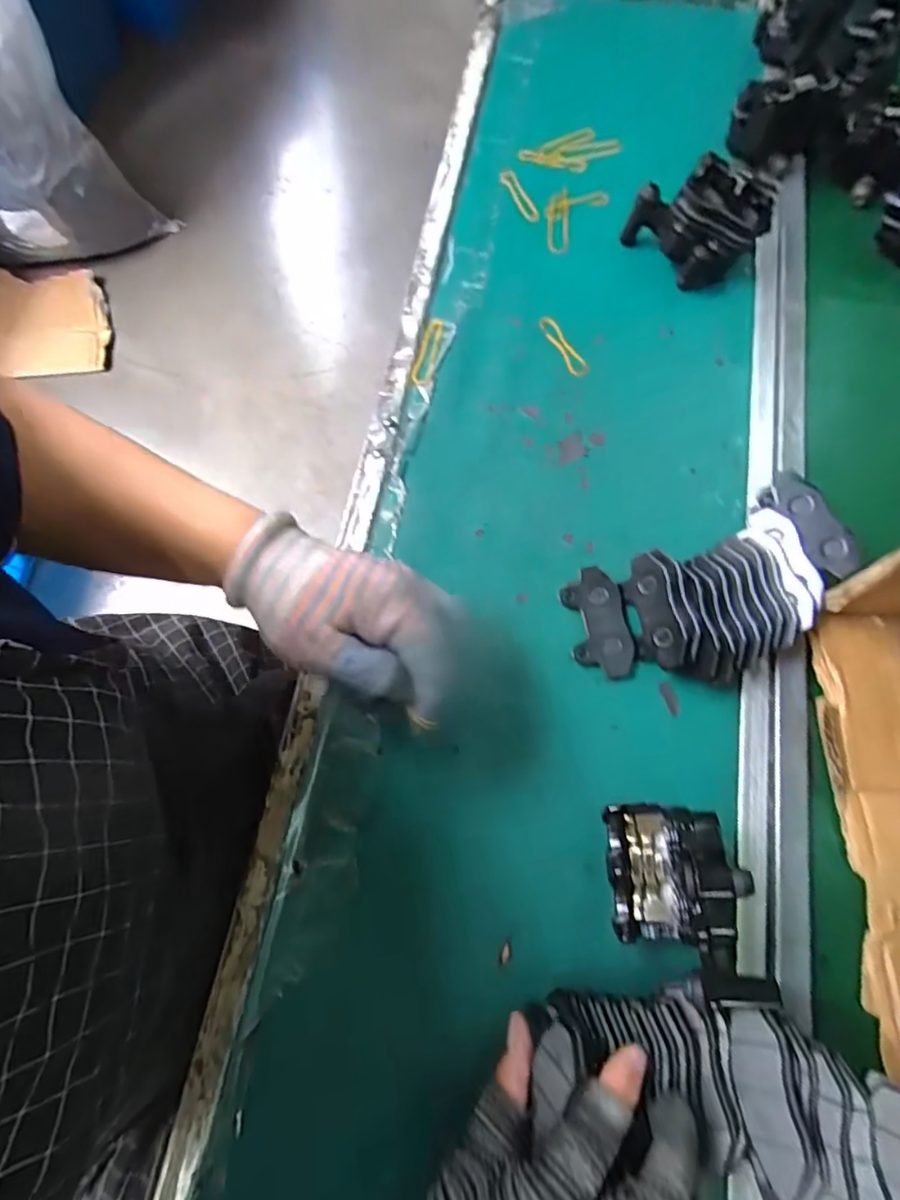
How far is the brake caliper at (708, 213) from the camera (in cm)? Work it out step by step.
Endpoints: (768, 173), (680, 289)
Real span: about 11.5 cm
Span in the image = sqrt((768 - 680)^2 + (289 - 173)^2) = 146 px
Focal length: about 550 px
Distance from the camera = focal length * real span / span in the image = 550 * 11.5 / 146 = 43.3 cm
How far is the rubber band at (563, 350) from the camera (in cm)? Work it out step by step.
Endpoints: (541, 318), (583, 375)
Real span: about 5.6 cm
Span in the image = sqrt((583 - 541)^2 + (375 - 318)^2) = 71 px
Distance from the camera = focal length * real span / span in the image = 550 * 5.6 / 71 = 43.4 cm
